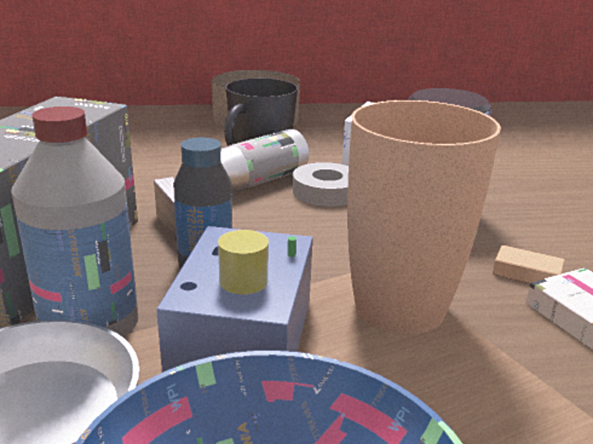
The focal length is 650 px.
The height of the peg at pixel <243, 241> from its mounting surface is 0.028 m.
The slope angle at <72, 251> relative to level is 90°.
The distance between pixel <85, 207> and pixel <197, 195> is 0.114 m.
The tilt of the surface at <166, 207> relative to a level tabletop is 90°.
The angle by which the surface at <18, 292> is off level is 90°.
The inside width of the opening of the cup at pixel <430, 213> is 0.089 m.
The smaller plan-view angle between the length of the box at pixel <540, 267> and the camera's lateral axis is 26°.
